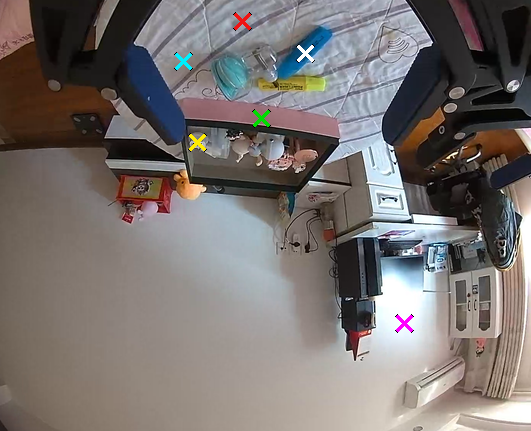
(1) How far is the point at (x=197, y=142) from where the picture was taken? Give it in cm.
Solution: ~38.9 centimetres.
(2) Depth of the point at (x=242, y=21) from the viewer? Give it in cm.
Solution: ~21.6 centimetres.
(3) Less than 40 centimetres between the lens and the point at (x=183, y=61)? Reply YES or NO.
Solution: YES.
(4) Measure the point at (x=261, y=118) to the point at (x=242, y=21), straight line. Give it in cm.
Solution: ~17.2 centimetres.
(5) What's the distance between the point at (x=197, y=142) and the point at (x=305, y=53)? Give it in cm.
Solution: ~23.3 centimetres.
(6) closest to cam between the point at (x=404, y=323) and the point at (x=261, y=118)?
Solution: The point at (x=261, y=118).
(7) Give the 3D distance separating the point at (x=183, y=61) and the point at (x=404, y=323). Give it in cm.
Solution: ~219.7 centimetres.
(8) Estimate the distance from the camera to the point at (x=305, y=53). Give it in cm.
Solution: ~25.3 centimetres.
